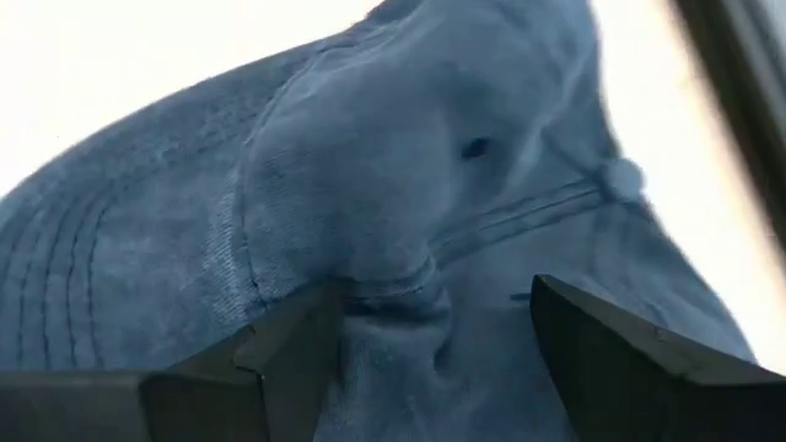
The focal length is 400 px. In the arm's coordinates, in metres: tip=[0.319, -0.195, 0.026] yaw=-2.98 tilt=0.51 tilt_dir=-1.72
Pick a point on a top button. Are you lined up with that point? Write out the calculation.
Top button: pixel (623, 177)
Where the gripper would land: (432, 292)
Gap right in the image ≈ 0.068 m
Gap up in the image ≈ 0.038 m
Image right, in the arm's axes = (cos(yaw), sin(yaw)) = (cos(-2.98), sin(-2.98)) = (-0.987, -0.161)
Image up, in the arm's axes = (-sin(yaw), cos(yaw)) = (0.161, -0.987)
Move = gap right × image right + gap up × image up = 0.068 × (-0.987, -0.161) + 0.038 × (0.161, -0.987) = (-0.061, -0.048) m
Target = tip + move = (0.319, -0.195) + (-0.061, -0.048) = (0.258, -0.243) m
Length of the move = √((-0.061)² + (-0.048)²) = 0.078 m
Lined up (within 0.02 m)? 0.078 ≥ 0.02, so no
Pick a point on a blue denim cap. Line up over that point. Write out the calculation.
Blue denim cap: pixel (394, 160)
Where the gripper would land: (432, 292)
Gap right in the image ≈ -0.013 m
Gap up in the image ≈ 0.034 m
Image right, in the arm's axes = (cos(yaw), sin(yaw)) = (cos(-2.98), sin(-2.98)) = (-0.987, -0.161)
Image up, in the arm's axes = (-sin(yaw), cos(yaw)) = (0.161, -0.987)
Move = gap right × image right + gap up × image up = -0.013 × (-0.987, -0.161) + 0.034 × (0.161, -0.987) = (0.018, -0.031) m
Target = tip + move = (0.319, -0.195) + (0.018, -0.031) = (0.337, -0.226) m
Length of the move = √(0.018² + (-0.031)²) = 0.036 m
Lined up already (within 0.02 m)? 0.036 ≥ 0.02, so no
